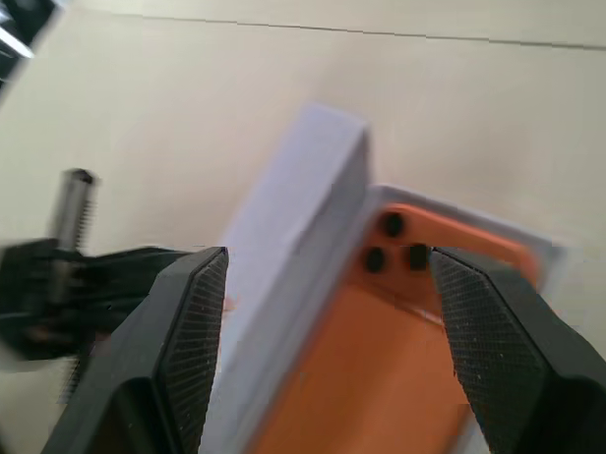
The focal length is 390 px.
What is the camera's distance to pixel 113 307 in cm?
16.9

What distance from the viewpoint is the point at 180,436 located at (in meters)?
0.062

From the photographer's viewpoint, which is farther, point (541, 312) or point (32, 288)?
point (32, 288)

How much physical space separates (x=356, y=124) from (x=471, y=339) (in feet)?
0.377

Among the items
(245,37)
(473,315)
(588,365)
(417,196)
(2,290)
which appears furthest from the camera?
(245,37)

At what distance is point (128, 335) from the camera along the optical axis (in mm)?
64

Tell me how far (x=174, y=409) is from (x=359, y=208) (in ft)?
0.553

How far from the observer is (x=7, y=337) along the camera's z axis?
158 millimetres

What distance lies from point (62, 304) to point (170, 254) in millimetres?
52

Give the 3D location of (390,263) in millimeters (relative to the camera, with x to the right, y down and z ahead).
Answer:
(42, 18, 189)

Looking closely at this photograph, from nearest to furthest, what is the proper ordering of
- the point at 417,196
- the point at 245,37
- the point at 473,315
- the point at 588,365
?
1. the point at 588,365
2. the point at 473,315
3. the point at 417,196
4. the point at 245,37

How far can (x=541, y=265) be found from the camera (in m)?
0.179

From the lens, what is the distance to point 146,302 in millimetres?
71

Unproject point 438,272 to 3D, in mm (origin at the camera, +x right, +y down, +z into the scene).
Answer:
(35, 12, 102)

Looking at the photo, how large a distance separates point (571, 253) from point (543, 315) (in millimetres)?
135

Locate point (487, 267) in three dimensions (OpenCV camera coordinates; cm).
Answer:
(3.8, 0.8, 8.1)

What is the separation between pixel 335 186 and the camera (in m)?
0.173

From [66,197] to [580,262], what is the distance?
0.768 ft

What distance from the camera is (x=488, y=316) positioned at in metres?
0.074

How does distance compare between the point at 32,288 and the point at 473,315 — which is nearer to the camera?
the point at 473,315

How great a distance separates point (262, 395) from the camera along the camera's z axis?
20.9 cm

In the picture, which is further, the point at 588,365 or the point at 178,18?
the point at 178,18

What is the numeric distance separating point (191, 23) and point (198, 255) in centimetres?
40.5
